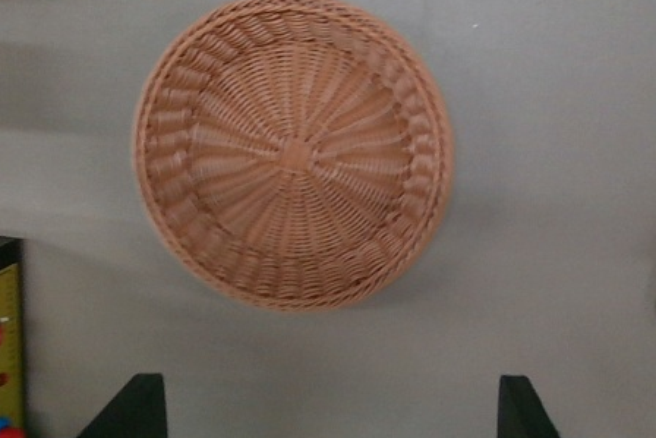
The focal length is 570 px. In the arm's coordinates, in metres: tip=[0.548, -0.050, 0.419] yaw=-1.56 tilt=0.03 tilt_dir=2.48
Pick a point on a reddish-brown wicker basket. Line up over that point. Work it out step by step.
Reddish-brown wicker basket: at (295, 136)
Where the gripper would land: (370, 179)
Gap right in the image ≈ -0.074 m
Gap up in the image ≈ 0.042 m
Image right, in the arm's axes = (cos(yaw), sin(yaw)) = (cos(-1.56), sin(-1.56)) = (0.011, -1.000)
Image up, in the arm's axes = (-sin(yaw), cos(yaw)) = (1.000, 0.011)
Move = gap right × image right + gap up × image up = -0.074 × (0.011, -1.000) + 0.042 × (1.000, 0.011) = (0.041, 0.074) m
Goal = tip + move = (0.548, -0.050) + (0.041, 0.074) = (0.589, 0.024) m
Length of the move = √(0.041² + 0.074²) = 0.085 m
Lined up already (within 0.02 m)? 0.085 ≥ 0.02, so no
